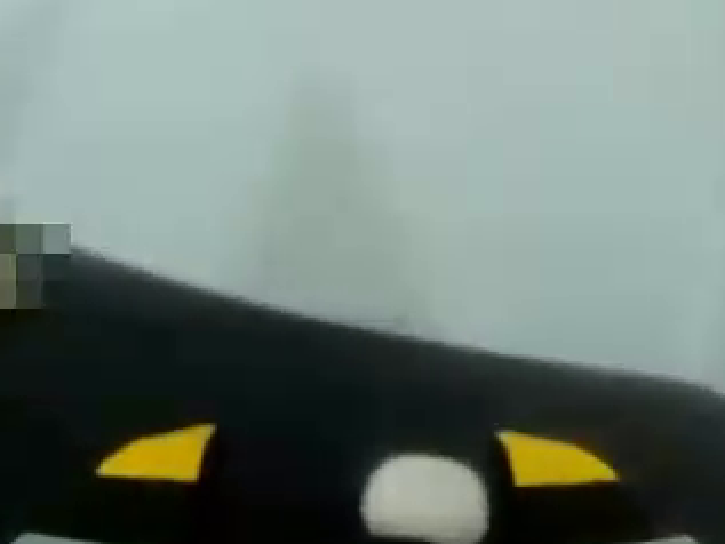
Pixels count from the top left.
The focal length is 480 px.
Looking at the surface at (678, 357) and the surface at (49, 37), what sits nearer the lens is the surface at (678, 357).
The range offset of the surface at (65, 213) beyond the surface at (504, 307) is 0.147 m.
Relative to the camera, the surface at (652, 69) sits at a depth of 0.489 m.
